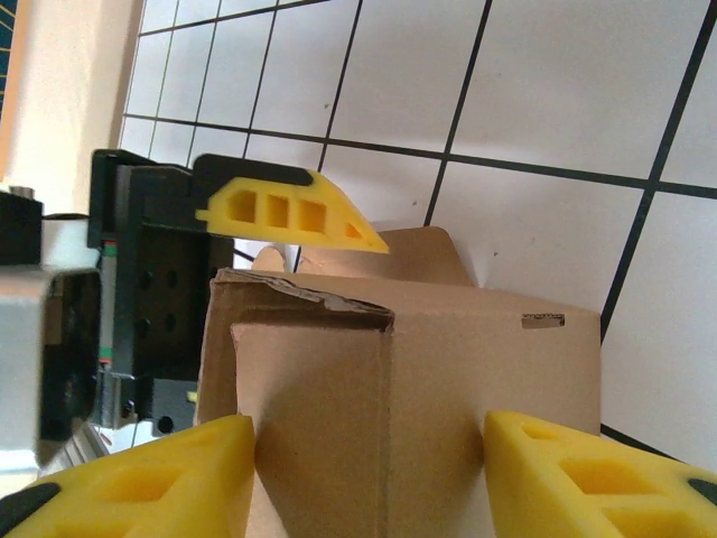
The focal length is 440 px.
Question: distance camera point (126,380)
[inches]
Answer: Approx. 6.2 in

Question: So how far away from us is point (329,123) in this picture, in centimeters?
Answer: Approx. 30.5 cm

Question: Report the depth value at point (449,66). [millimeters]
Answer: Approx. 242 mm

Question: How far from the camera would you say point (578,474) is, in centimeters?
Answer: Approx. 7.0 cm

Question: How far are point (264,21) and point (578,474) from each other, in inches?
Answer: Approx. 15.7 in

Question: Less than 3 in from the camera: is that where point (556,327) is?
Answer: No

